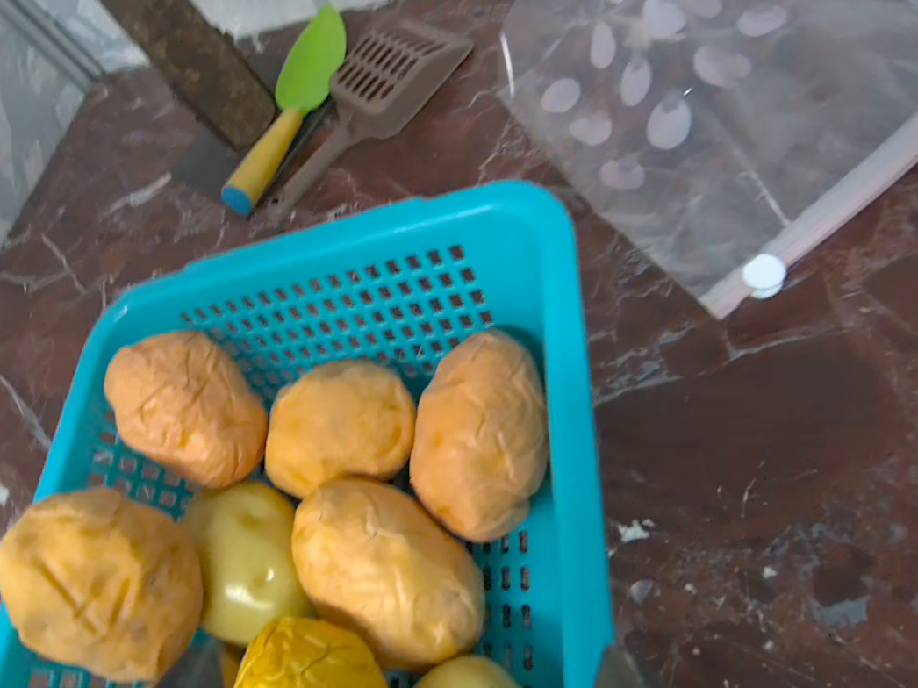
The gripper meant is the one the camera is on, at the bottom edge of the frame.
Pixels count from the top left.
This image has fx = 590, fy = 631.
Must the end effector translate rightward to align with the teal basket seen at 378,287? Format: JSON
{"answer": false}
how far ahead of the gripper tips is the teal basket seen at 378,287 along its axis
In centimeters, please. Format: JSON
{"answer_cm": 20.2}
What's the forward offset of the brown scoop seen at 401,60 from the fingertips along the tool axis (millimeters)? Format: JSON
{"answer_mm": 424}
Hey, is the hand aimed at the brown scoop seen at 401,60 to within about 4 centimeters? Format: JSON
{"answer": false}
